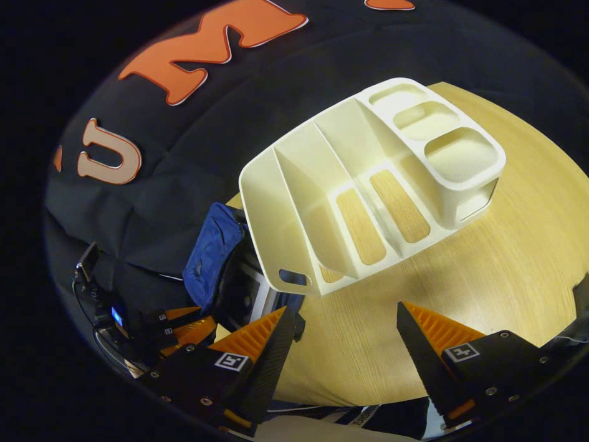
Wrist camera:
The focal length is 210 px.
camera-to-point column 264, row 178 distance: 39 cm.
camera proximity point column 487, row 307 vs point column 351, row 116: Point column 487, row 307.
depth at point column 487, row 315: 15 cm.
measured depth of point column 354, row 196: 40 cm.
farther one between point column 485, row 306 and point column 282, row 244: Point column 282, row 244.
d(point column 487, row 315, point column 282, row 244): 37 cm.
